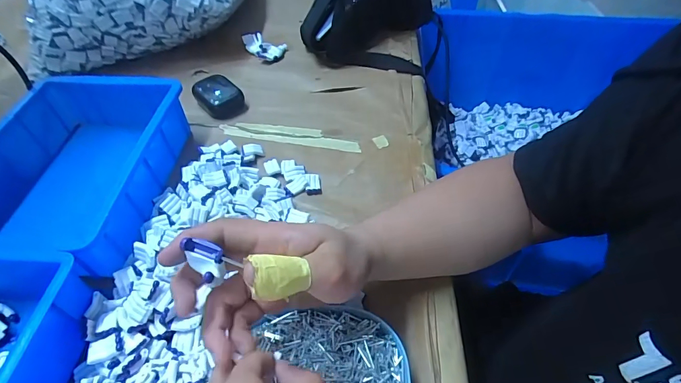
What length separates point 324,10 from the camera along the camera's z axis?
585 mm

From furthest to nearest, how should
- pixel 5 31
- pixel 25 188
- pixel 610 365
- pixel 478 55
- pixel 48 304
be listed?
pixel 478 55 > pixel 5 31 > pixel 25 188 > pixel 48 304 > pixel 610 365

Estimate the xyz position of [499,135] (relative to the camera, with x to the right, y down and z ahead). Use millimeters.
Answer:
(361, -128, 853)

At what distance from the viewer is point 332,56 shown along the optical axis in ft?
1.918

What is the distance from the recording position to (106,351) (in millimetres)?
299

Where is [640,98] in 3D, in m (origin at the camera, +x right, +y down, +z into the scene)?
(0.201, -0.062, 0.251)

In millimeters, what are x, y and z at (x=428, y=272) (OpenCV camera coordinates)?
(80, 74, 341)

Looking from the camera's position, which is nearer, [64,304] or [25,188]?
[64,304]

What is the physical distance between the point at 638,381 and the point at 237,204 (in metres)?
0.348

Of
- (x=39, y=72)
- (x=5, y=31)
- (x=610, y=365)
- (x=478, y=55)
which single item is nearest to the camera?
(x=610, y=365)

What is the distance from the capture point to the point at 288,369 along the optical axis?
23.5cm

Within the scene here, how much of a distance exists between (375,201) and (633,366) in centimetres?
25.7

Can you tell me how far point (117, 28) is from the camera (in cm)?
54.3

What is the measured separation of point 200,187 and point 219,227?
18.2cm

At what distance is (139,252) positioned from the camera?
0.353 metres

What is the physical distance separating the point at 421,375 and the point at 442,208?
0.140m

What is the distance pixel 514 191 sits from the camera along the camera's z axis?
36.5 centimetres

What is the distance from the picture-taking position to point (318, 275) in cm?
23.2

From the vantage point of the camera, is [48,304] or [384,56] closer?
[48,304]

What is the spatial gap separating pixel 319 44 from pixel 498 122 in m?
0.517

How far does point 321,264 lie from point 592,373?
0.209 meters

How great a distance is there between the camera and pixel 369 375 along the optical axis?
282 mm

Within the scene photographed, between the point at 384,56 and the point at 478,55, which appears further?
the point at 478,55
